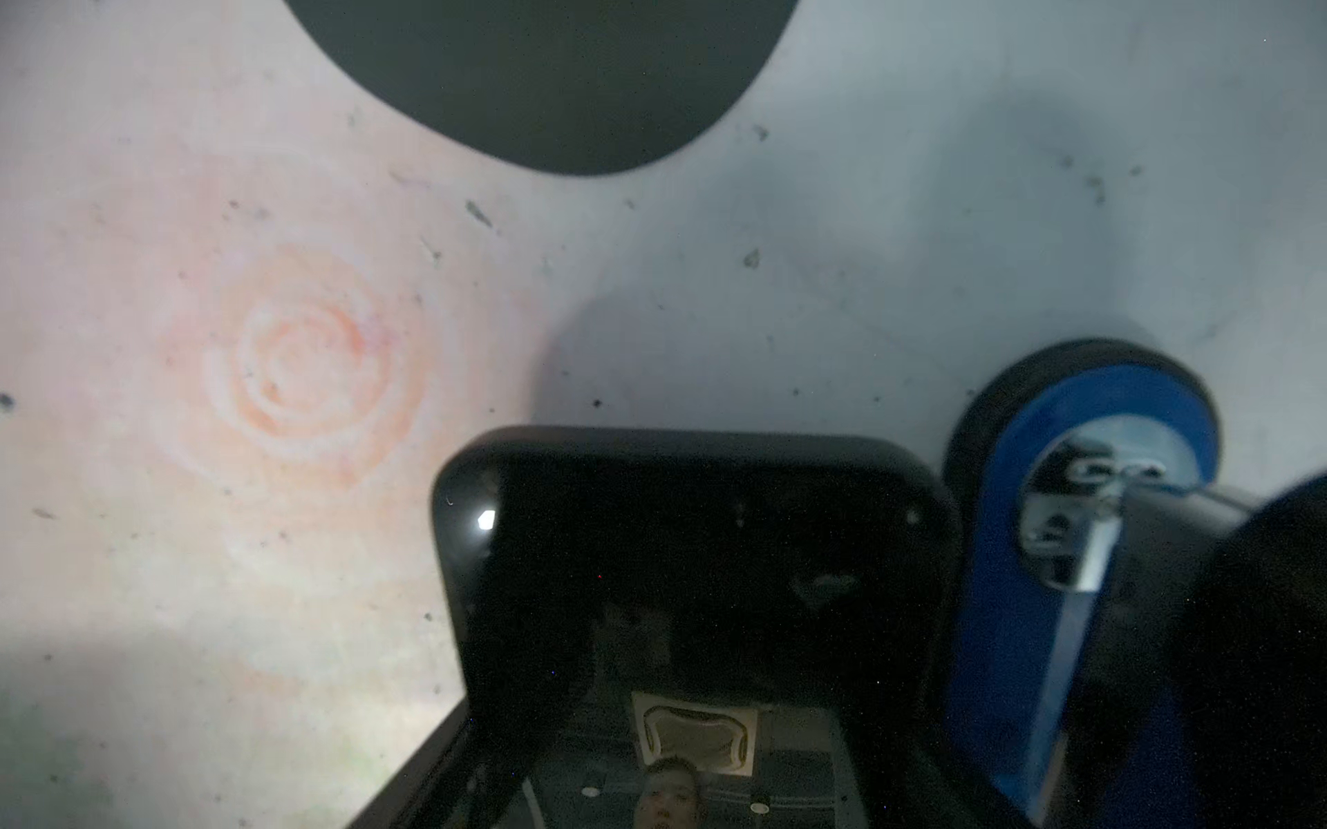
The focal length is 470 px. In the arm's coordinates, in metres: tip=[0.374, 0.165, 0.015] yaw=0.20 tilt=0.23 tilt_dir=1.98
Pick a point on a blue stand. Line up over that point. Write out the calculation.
Blue stand: pixel (1076, 530)
Spot straight below the gripper: (670, 692)
Gap right in the image ≈ 0.066 m
Gap up in the image ≈ 0.040 m
Image right, in the arm's axes = (cos(yaw), sin(yaw)) = (cos(0.20), sin(0.20)) = (0.980, 0.199)
Image up, in the arm's axes = (-sin(yaw), cos(yaw)) = (-0.199, 0.980)
Move = gap right × image right + gap up × image up = 0.066 × (0.980, 0.199) + 0.040 × (-0.199, 0.980) = (0.057, 0.052) m
New position = tip + move = (0.374, 0.165) + (0.057, 0.052) = (0.431, 0.217) m
Distance to move = √(0.057² + 0.052²) = 0.077 m
Lined up before the move (within 0.02 m)? 0.077 ≥ 0.02, so no
